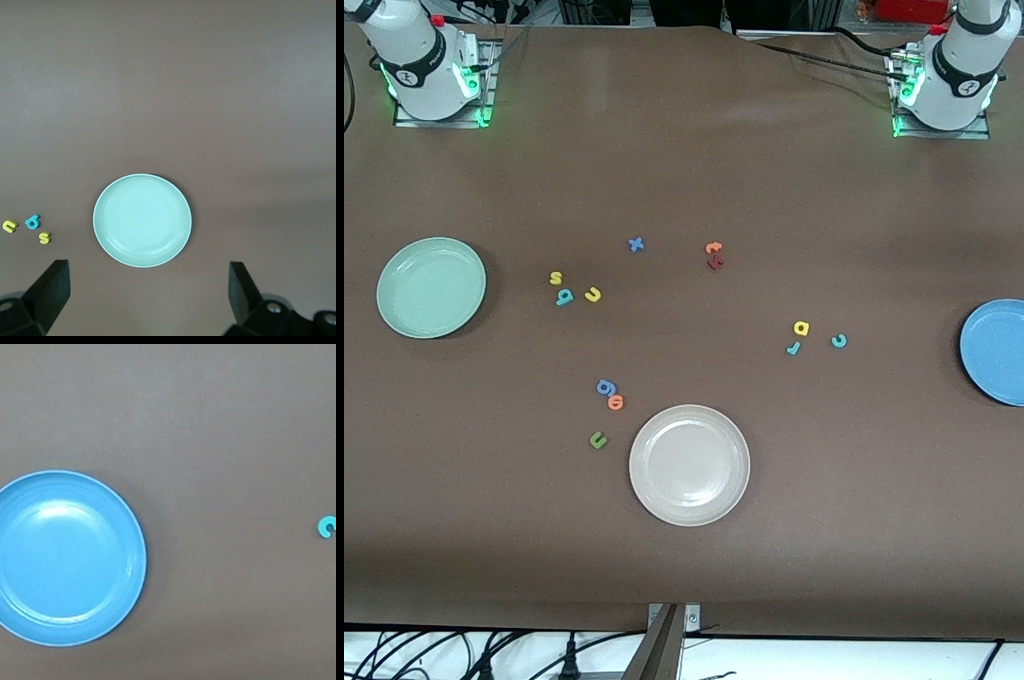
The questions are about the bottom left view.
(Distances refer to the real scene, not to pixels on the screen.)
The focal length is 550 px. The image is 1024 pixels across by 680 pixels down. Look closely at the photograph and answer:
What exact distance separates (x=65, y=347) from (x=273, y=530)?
0.310 m

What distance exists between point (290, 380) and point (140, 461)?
18.8 cm

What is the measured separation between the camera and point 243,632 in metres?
0.637

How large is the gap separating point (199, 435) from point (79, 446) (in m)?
0.136

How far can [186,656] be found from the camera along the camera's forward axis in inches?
25.04

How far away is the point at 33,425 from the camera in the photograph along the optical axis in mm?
623

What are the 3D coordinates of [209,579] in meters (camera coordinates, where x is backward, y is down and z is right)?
(-0.634, 0.078, 0.048)

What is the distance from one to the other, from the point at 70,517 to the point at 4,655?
7.26 inches

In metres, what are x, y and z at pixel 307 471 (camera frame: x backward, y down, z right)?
(-0.633, -0.044, 0.156)

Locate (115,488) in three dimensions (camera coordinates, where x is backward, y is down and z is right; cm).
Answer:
(-62.8, -2.6, -6.1)

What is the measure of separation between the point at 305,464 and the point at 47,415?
0.296 meters

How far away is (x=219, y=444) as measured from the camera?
2.065 feet

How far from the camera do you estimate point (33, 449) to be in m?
0.624

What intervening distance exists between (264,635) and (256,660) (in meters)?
0.032

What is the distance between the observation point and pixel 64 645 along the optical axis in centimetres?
60.9

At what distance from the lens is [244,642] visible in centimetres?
63.7

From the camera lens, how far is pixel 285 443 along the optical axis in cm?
63.2

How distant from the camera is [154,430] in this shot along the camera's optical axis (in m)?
0.627
